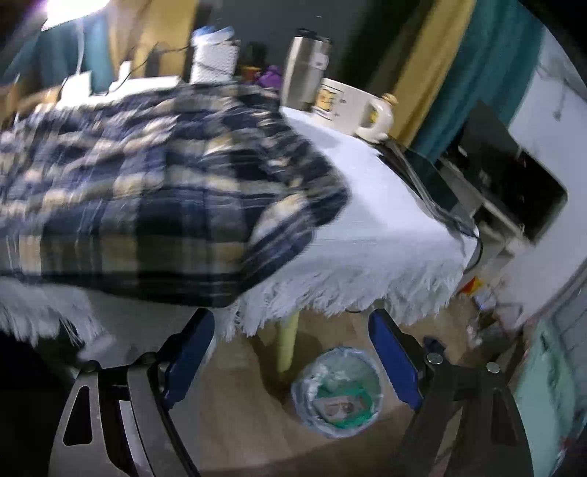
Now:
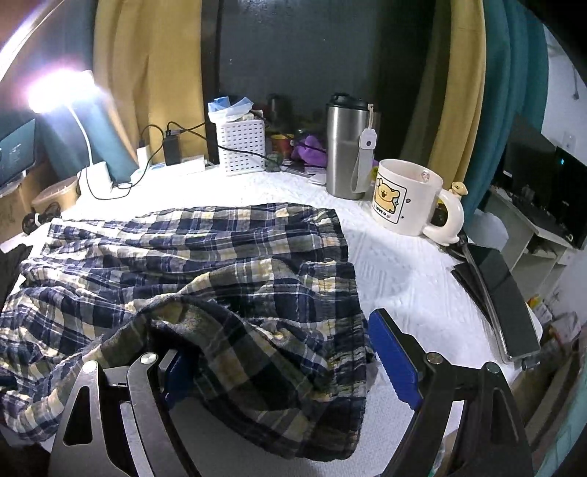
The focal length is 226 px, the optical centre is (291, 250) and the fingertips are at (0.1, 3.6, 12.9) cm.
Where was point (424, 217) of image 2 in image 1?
[357, 118]
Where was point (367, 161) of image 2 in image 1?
[316, 77]
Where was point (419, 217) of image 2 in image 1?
[352, 118]
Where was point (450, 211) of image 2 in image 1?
[380, 113]
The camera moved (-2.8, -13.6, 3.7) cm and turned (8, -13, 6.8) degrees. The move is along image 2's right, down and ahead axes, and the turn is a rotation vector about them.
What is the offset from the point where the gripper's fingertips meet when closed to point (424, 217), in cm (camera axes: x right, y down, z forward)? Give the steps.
Same point in image 1: (357, 118)
Lens distortion: too large to triangulate
Estimated depth ≈ 26.3 cm
Right of the camera ≈ 17.8 cm
Down from the camera ≈ -4.5 cm
From the fingertips = (right, down, depth) - fingertips = (17.8, -4.5, 26.3) - (0.1, 3.6, 12.9) = (17.7, -8.1, 13.4) cm
Between the fingers? no
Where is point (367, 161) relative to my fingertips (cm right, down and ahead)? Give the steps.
Same point in image 1: (316, 77)
Lens distortion: too large to triangulate
Estimated depth ≈ 29.7 cm
Right of the camera ≈ 11.0 cm
Down from the camera ≈ -13.0 cm
From the fingertips = (right, down, depth) - fingertips = (11.0, -13.0, 29.7) - (0.1, 3.6, 12.9) = (10.9, -16.6, 16.8) cm
Between the fingers? no
